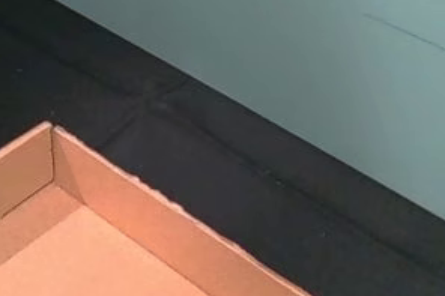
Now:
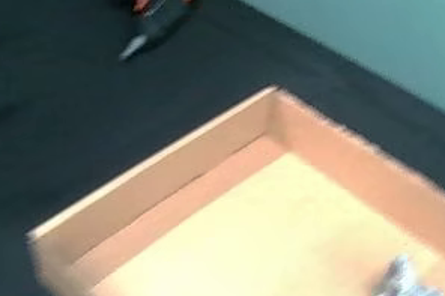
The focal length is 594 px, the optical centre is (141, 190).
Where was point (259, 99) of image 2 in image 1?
[26, 143]
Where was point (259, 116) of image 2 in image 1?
[37, 161]
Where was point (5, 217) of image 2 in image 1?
out of view
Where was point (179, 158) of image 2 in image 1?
out of view
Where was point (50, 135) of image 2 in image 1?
out of view
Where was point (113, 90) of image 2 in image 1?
out of view
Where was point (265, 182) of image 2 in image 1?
[44, 256]
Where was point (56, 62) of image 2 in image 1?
out of view
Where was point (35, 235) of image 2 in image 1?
out of view
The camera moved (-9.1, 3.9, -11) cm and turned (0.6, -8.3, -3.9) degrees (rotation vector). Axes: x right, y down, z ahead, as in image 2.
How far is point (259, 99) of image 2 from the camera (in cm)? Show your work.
Match in image 1: (26, 143)
Lens distortion: small
Without the rotation = (26, 143) rotated by (-0.6, 8.3, 3.9) degrees = (117, 145)
Parallax in x = 117 - 259 = -142 px
Pixels from centre = 117 - 141 = -24 px
Depth = (focal length * move right - pixels from centre * move ahead) / parallax = (594 * (-9.1) - (-24) * (-11)) / (-142) = (-5405.4 - 264) / (-142) = -5669.4 / (-142) = 39.9 cm
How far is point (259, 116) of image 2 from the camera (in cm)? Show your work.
Match in image 1: (37, 161)
Lens distortion: small
Without the rotation = (37, 161) rotated by (-0.6, 8.3, 3.9) degrees = (126, 164)
Parallax in x = 126 - 259 = -133 px
Pixels from centre = 126 - 141 = -15 px
Depth = (focal length * move right - pixels from centre * move ahead) / parallax = (594 * (-9.1) - (-15) * (-11)) / (-133) = (-5405.4 - 165) / (-133) = -5570.4 / (-133) = 41.9 cm
